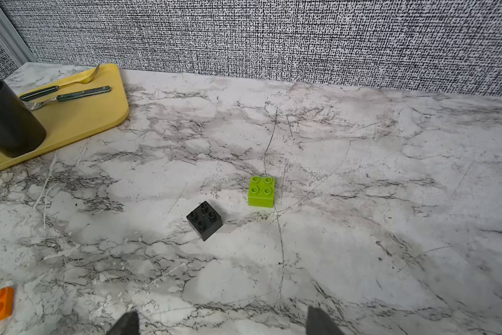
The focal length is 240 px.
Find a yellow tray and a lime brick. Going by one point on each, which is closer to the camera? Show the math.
Yellow tray: pixel (74, 119), depth ≈ 48.4 cm
Lime brick: pixel (261, 184), depth ≈ 31.3 cm
Compare the depths: 31.3 < 48.4
Answer: lime brick
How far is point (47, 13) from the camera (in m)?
0.589
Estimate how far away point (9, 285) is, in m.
0.304
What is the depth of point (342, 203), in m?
0.304
